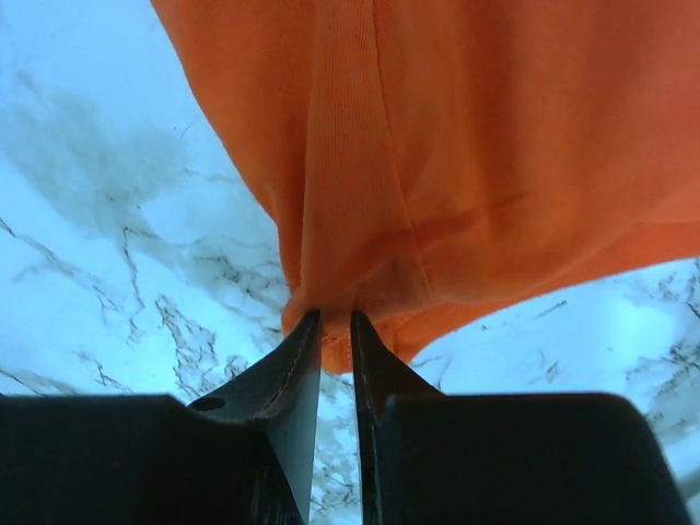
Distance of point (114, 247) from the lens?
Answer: Roughly 5.8 in from the viewpoint.
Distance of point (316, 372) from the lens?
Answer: Roughly 4.8 in from the viewpoint.
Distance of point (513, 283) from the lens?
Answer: Roughly 5.5 in from the viewpoint.
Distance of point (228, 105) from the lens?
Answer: Roughly 4.4 in from the viewpoint.
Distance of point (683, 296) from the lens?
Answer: Roughly 6.1 in from the viewpoint.
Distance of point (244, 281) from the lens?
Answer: Roughly 6.1 in from the viewpoint.
